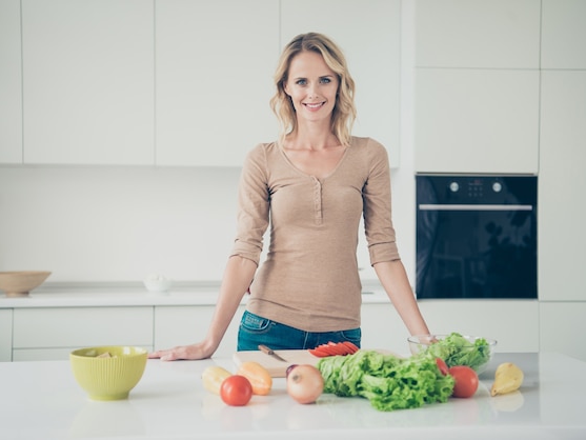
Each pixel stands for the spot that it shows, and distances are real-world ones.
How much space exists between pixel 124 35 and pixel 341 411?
2614mm

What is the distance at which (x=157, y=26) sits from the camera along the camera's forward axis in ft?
11.4

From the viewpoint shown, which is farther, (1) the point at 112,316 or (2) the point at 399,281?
(1) the point at 112,316

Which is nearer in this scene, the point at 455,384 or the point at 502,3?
the point at 455,384

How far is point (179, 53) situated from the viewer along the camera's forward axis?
11.5 feet

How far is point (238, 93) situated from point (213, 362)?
1970 mm

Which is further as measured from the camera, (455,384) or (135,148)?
(135,148)

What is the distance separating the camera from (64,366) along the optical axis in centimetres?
173

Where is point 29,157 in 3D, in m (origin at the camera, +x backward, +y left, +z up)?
(-3.44, 1.24, 0.30)

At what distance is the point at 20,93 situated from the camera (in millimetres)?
3412

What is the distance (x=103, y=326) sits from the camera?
3221 mm

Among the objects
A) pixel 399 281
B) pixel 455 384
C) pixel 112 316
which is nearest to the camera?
pixel 455 384

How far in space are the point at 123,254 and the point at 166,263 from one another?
0.23 metres

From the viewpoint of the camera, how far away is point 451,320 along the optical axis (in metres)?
3.33

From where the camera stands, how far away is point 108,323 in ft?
10.6

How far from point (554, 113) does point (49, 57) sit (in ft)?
7.79

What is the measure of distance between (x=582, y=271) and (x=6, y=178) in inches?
113

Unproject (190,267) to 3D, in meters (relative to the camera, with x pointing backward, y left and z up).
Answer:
(-3.87, 0.54, -0.25)

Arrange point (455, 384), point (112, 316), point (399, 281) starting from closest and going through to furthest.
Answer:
point (455, 384)
point (399, 281)
point (112, 316)

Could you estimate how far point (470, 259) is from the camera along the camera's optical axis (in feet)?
11.1

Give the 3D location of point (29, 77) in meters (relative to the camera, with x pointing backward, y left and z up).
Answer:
(-3.41, 1.23, 0.67)

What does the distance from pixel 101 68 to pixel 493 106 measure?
184 centimetres

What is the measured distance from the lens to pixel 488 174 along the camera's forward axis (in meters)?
3.38
